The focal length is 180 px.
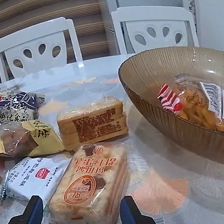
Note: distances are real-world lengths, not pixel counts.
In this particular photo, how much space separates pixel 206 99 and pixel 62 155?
176mm

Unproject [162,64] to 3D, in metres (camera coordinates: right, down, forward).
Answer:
(0.084, -0.080, 0.286)

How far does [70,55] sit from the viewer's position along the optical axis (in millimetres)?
728

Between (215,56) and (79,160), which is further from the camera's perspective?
(215,56)

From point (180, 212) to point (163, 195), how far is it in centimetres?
2.3

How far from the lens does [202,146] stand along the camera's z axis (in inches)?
4.89

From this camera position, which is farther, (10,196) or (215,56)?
(215,56)

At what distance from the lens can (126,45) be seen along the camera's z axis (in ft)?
2.25

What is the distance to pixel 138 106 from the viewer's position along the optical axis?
17.7 cm

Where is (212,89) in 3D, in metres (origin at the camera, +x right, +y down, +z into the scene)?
(0.117, -0.031, 0.189)

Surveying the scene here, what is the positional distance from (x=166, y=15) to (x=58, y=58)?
0.48 m

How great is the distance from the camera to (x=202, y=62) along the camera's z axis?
0.29m

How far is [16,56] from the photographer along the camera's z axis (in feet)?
2.21

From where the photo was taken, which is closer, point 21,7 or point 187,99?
point 187,99

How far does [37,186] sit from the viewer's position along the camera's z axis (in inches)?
5.69

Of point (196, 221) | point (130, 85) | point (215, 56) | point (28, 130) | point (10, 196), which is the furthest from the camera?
point (215, 56)

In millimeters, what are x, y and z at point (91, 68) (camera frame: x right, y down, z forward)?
(-53, -123, 497)

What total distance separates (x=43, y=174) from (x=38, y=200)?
6.5cm

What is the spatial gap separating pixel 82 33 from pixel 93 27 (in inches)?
4.55

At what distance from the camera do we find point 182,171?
0.535ft

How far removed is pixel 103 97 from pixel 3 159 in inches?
7.37

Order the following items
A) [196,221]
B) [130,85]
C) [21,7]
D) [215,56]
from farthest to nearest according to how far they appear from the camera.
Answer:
[21,7]
[215,56]
[130,85]
[196,221]

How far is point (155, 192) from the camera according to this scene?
0.15 metres
